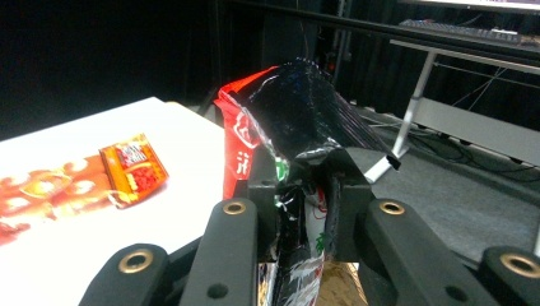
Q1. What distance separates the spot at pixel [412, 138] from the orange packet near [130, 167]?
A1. 1.882 m

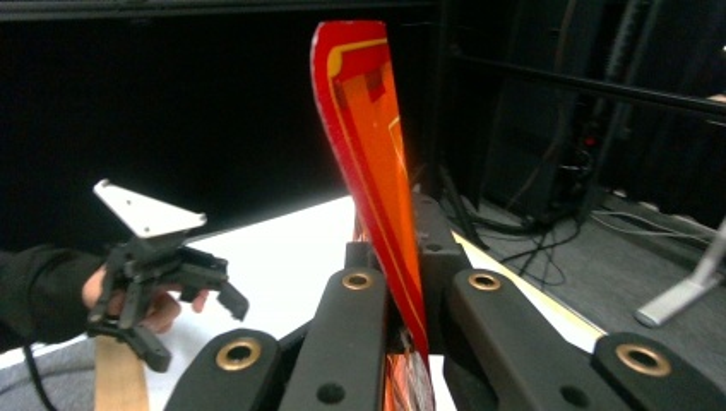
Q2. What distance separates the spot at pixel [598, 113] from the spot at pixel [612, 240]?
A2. 0.643 m

